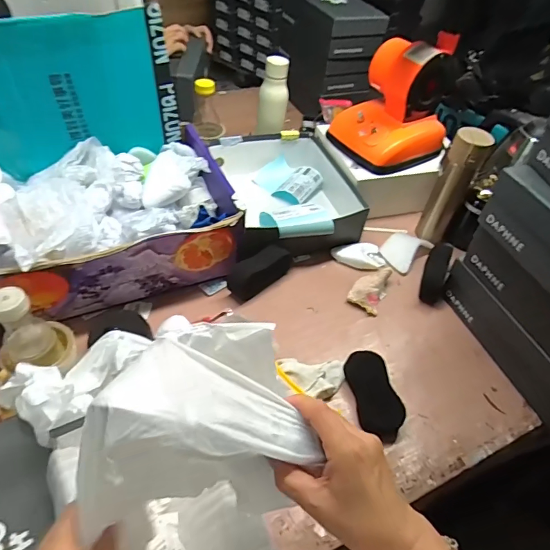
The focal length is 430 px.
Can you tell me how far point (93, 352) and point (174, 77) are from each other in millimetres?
692

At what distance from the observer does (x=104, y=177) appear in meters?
0.770

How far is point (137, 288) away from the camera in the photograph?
71.3cm

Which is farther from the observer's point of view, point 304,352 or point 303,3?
point 303,3

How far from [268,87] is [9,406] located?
0.775 m

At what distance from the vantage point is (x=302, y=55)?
1.181 metres

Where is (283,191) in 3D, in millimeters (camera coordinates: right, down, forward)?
(19, -185, 952)

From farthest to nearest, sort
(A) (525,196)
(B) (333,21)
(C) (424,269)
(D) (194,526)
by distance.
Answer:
(B) (333,21) → (C) (424,269) → (A) (525,196) → (D) (194,526)

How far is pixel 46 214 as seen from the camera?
2.151 feet

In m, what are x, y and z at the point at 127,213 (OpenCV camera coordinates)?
(-0.262, -0.110, 0.763)

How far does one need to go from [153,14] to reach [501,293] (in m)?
0.713

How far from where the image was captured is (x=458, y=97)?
1040 mm

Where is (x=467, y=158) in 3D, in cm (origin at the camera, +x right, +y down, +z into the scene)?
(34.1, -20.6, 76.0)

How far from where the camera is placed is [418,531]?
325mm

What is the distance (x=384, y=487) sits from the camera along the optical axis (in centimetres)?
32.5

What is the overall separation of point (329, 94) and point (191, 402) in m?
0.997

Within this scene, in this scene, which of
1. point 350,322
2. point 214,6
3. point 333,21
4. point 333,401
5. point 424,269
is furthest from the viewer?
point 214,6

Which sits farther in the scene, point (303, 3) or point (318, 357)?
point (303, 3)

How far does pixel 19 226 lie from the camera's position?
631mm

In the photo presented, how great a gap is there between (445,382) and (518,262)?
0.714 feet

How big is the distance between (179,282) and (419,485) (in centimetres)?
48.1

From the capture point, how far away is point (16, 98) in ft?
2.281

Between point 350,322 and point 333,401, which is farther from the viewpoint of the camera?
point 350,322
